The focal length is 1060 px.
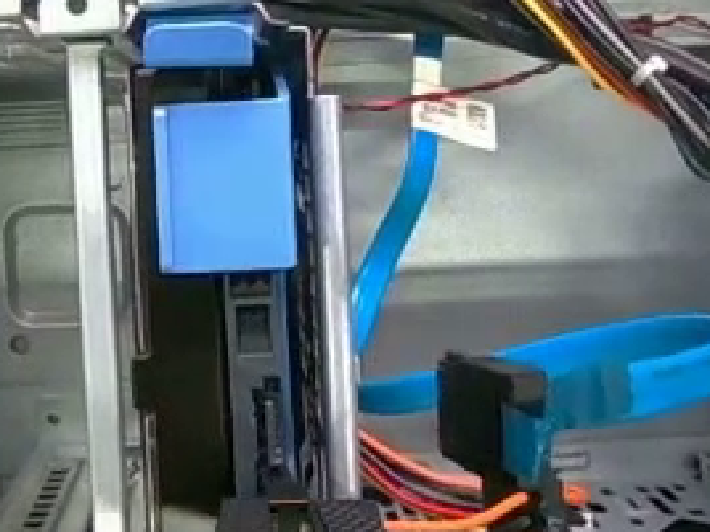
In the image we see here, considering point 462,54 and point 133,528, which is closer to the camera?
point 133,528

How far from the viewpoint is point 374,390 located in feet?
0.744

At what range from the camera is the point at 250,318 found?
0.168 metres

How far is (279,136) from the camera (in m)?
0.160

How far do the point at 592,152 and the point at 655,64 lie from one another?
0.079 metres

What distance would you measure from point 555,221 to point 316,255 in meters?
0.170

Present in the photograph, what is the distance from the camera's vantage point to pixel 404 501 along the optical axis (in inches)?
7.38

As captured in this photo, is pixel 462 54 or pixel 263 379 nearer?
pixel 263 379

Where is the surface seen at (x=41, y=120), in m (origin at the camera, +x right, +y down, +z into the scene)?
(-0.093, -0.043, 0.302)

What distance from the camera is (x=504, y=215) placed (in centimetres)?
32.8

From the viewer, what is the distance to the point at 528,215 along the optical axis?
0.329m

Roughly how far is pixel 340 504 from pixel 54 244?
17.7cm

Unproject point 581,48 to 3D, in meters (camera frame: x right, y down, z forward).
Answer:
(0.052, -0.051, 0.249)

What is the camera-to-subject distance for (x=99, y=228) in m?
0.161

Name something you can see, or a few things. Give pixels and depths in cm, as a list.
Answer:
- disk (226,191): 16.0 cm

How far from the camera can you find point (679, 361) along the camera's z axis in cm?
19.5

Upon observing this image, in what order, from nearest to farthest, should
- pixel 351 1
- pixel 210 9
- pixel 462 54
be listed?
pixel 210 9 → pixel 351 1 → pixel 462 54
